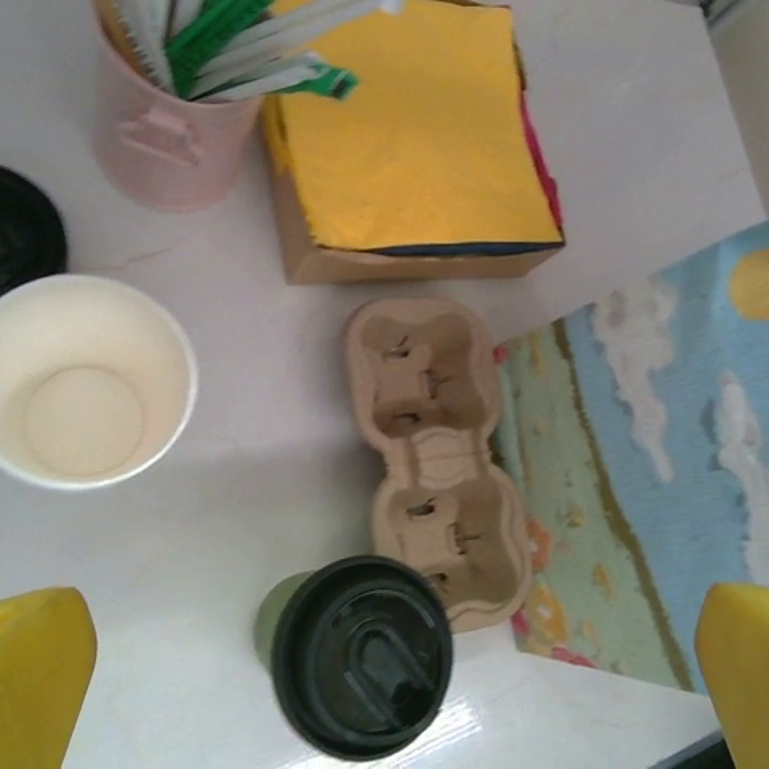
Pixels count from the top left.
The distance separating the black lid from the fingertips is 20.1 cm.
